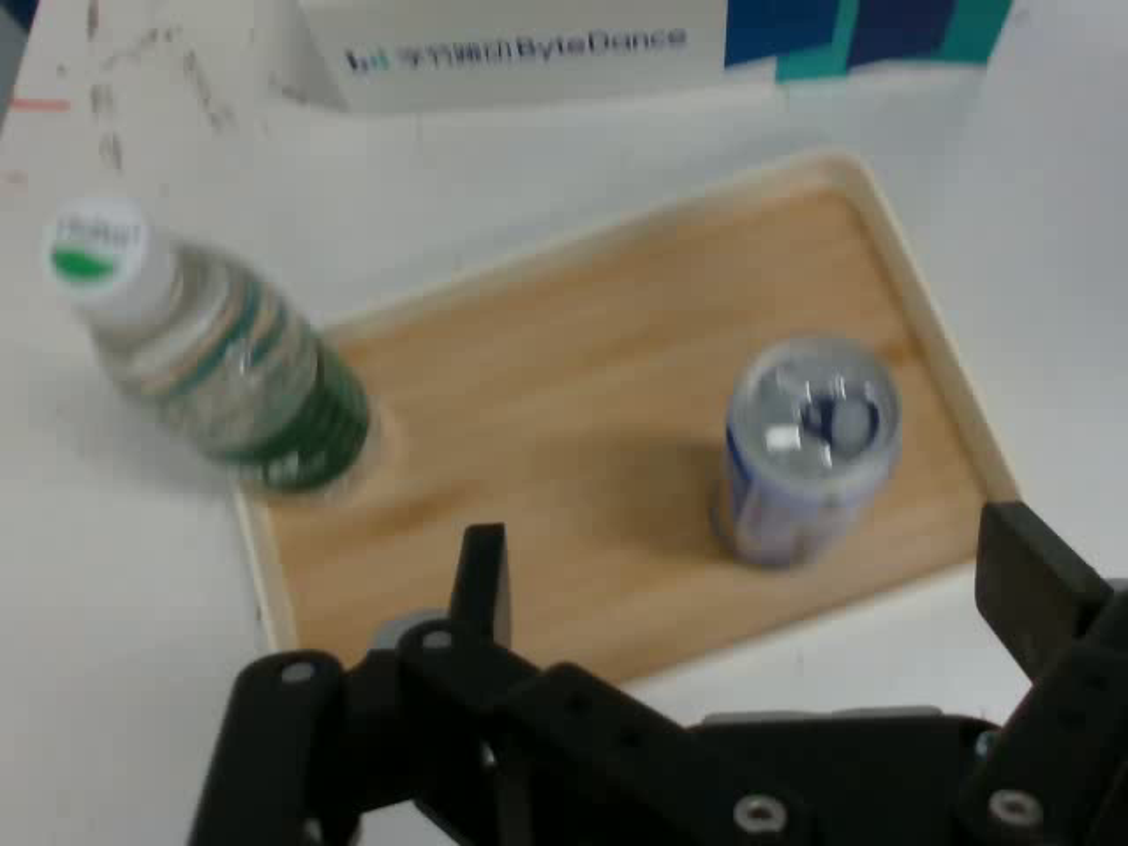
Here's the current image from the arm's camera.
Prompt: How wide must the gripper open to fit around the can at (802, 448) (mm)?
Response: 50 mm

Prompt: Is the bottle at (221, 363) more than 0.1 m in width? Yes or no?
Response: No

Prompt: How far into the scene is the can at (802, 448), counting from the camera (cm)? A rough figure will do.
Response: 32 cm

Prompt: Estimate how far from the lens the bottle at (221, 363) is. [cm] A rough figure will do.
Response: 33 cm

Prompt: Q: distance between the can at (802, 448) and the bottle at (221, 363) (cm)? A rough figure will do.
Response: 18 cm

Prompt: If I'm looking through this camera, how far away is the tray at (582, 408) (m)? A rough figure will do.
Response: 0.45 m

